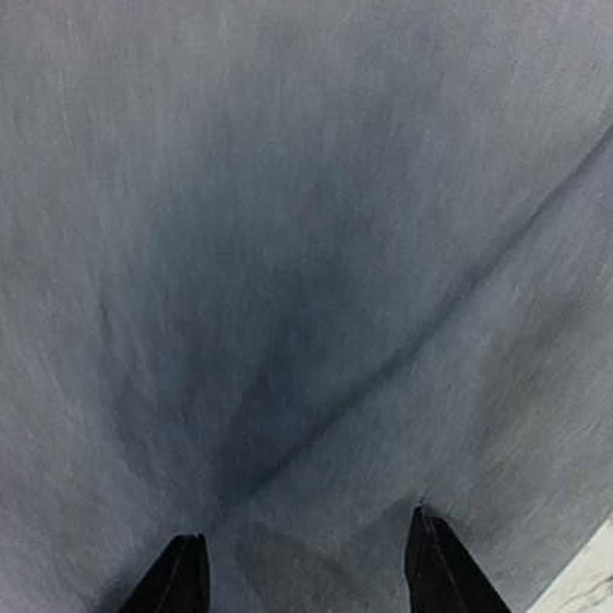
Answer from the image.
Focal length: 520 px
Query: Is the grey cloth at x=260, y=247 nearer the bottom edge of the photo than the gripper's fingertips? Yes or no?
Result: no
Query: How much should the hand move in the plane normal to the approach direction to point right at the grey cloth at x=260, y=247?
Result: 6 mm to the left; 56 mm up
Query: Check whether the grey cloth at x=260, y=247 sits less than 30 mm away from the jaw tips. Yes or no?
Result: no
